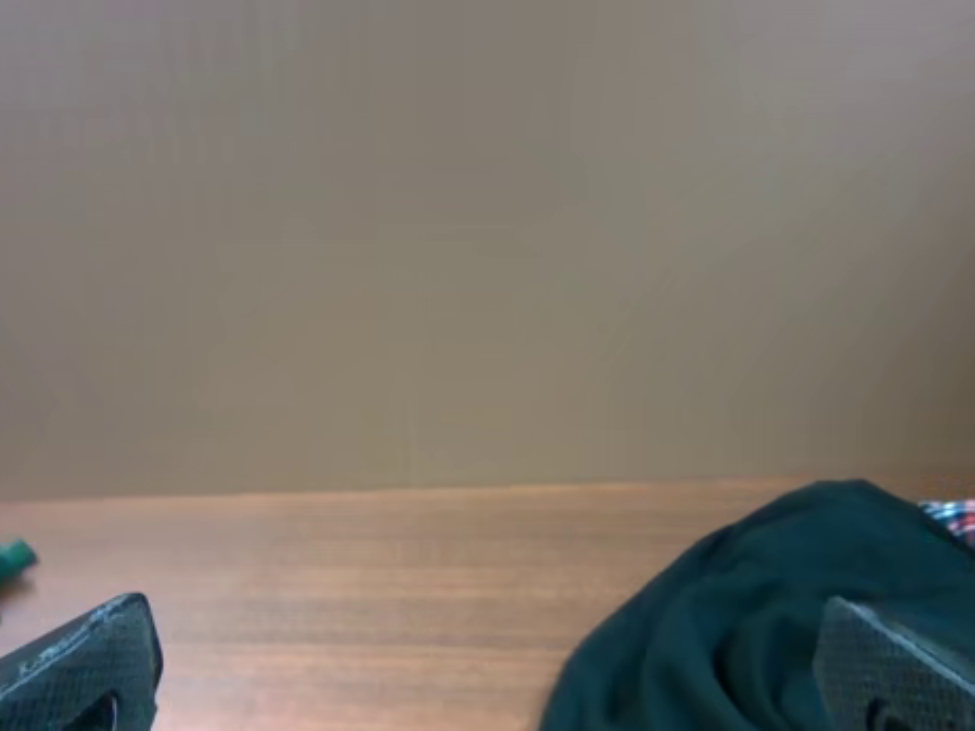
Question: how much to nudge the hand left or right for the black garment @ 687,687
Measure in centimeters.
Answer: right by 7.8 centimeters

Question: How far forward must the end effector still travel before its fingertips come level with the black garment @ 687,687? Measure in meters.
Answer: 0.142 meters

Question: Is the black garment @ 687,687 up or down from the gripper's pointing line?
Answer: down

